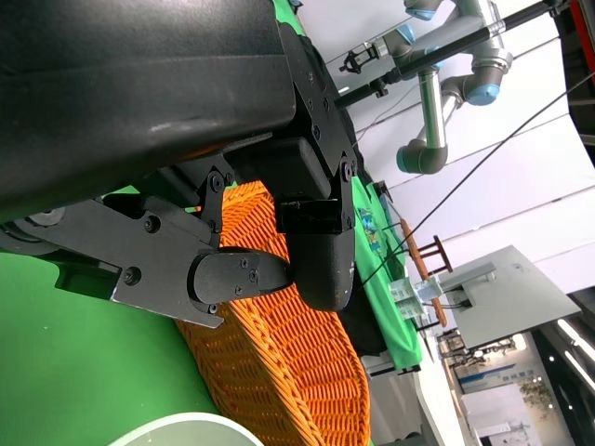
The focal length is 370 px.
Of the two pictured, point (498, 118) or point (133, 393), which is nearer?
point (133, 393)

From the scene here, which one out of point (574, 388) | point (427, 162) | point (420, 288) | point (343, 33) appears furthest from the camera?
point (574, 388)

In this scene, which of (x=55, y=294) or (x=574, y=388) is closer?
(x=55, y=294)

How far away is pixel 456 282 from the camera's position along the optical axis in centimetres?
142.7

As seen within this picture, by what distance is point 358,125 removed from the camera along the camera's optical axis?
184.1cm

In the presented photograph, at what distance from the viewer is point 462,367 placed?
4.557 m

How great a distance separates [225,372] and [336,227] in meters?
0.225

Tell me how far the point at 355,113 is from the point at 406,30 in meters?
0.570

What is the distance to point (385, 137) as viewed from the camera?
1844 mm

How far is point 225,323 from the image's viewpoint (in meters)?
0.288

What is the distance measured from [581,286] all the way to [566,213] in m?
0.520

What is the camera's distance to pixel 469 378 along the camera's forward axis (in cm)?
455.7

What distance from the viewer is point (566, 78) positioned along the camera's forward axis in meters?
3.439

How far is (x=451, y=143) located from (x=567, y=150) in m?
0.543

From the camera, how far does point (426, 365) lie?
118.0 cm

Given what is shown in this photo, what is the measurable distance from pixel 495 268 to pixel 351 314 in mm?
758

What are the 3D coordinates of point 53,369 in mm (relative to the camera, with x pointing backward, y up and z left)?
(-216, -87, 150)

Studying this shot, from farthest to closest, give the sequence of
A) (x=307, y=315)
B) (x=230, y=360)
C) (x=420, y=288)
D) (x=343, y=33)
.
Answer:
(x=343, y=33), (x=420, y=288), (x=307, y=315), (x=230, y=360)

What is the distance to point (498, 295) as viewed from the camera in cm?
128.1

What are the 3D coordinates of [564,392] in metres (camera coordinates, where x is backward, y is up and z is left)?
(-4.307, -2.018, -3.117)

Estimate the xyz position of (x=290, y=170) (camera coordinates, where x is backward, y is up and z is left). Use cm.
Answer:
(-12.0, 1.7, 0.4)

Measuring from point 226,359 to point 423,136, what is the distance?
4.509 feet
